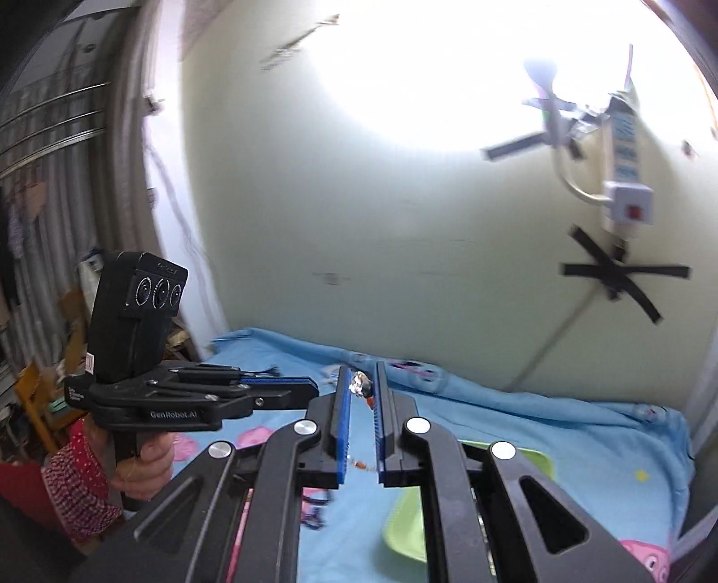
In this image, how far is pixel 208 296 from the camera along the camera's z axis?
851mm

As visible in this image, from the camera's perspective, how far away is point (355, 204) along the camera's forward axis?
1.446ft

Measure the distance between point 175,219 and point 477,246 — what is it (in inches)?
34.05

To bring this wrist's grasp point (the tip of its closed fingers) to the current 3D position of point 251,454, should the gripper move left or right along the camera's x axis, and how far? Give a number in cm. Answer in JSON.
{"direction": "left", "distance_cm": 3.4}

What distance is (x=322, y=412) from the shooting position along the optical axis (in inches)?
3.60

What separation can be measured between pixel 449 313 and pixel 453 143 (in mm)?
258

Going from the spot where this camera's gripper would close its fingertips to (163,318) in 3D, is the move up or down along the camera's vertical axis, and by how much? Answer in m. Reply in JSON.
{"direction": "up", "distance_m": 0.028}

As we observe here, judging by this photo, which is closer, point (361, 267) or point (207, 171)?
point (361, 267)

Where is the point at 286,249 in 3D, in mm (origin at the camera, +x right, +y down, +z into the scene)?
(-165, -126, 578)

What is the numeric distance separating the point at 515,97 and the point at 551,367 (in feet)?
1.306

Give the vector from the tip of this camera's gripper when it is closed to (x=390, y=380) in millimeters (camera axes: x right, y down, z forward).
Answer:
(53, 103, 381)

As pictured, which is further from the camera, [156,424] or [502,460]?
[156,424]

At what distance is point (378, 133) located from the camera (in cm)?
36.4

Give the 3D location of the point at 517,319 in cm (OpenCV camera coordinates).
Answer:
(23.0, 1.8, 36.4)

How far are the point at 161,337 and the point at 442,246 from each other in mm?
366

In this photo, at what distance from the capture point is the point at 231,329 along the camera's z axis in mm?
896

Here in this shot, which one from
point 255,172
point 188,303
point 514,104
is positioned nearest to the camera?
point 514,104

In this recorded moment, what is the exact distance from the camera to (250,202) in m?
0.586

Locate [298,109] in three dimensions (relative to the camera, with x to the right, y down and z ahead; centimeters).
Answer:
(-11.9, -37.2, 41.3)

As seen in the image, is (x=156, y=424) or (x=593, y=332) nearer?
(x=156, y=424)

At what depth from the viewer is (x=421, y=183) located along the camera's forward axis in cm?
36.5

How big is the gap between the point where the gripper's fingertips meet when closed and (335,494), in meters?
0.290

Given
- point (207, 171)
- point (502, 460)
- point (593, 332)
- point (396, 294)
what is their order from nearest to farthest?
1. point (502, 460)
2. point (593, 332)
3. point (396, 294)
4. point (207, 171)

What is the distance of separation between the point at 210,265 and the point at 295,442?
91.4 centimetres

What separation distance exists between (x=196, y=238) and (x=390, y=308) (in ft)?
2.325

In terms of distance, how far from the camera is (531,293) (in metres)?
0.337

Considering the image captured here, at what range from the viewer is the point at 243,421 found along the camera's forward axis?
1.546 ft
